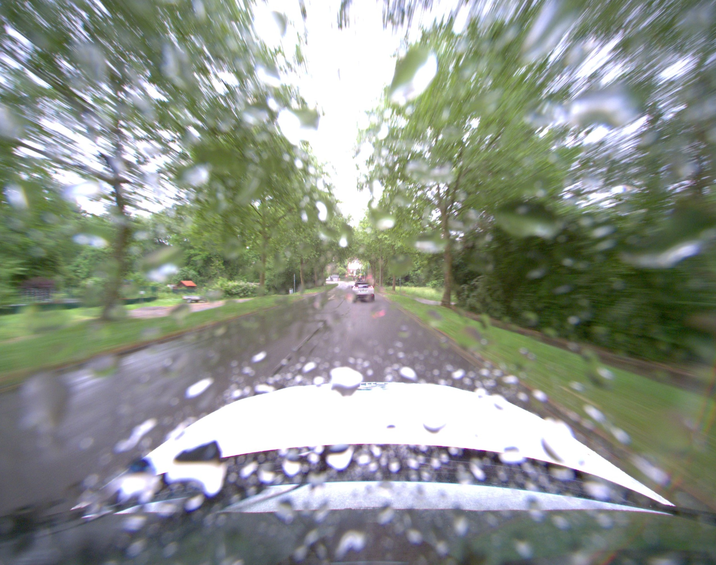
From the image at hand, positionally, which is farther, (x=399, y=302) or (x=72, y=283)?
(x=72, y=283)

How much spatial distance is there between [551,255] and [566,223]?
155 centimetres

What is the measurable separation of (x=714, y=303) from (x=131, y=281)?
179 ft

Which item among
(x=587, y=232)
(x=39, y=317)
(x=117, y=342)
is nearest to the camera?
(x=117, y=342)

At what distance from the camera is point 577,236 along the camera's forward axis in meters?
12.6

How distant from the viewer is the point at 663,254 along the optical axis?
28.5 ft

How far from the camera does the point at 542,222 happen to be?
14.7 metres

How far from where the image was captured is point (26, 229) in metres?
27.9

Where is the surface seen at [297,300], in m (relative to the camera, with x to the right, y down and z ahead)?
(-5.44, 1.60, 22.21)

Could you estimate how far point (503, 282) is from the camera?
18201 millimetres

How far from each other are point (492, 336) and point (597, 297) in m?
7.63

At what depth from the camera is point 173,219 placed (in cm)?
1557

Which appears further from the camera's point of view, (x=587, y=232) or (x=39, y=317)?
(x=39, y=317)

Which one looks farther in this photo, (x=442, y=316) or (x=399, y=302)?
(x=399, y=302)

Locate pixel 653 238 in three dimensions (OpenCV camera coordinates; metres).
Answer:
(11.57, -1.66, 10.66)

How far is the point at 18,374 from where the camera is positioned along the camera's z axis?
4.25m

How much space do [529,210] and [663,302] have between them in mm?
6389

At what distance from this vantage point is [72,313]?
19.4 m

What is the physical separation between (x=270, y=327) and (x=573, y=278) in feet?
44.2

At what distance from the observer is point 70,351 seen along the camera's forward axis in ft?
17.4

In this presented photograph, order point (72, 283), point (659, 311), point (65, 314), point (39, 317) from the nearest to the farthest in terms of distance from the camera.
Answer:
point (659, 311) → point (39, 317) → point (65, 314) → point (72, 283)

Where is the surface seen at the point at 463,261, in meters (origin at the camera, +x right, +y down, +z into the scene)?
(9.86, -1.92, 26.20)

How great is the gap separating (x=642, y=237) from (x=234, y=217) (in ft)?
62.6
